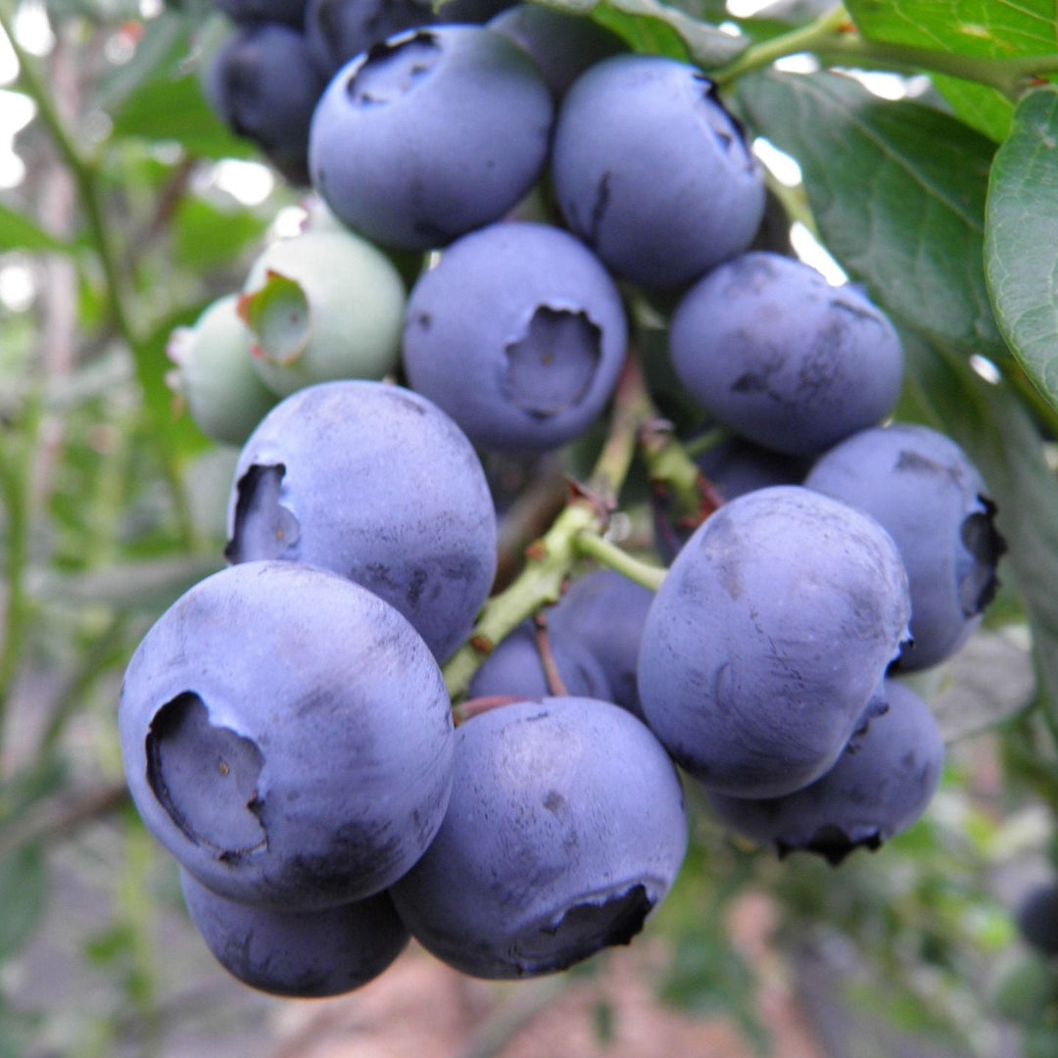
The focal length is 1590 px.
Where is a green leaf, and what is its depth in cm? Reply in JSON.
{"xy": [889, 196], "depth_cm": 11.0}
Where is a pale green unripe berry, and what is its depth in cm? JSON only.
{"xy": [321, 310], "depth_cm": 10.5}
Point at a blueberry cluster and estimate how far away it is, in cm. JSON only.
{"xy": [408, 518], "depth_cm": 8.8}
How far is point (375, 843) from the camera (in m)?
0.081
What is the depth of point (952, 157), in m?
0.111
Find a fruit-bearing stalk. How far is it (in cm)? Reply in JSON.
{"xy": [584, 526], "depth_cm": 9.8}
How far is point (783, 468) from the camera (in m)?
0.111
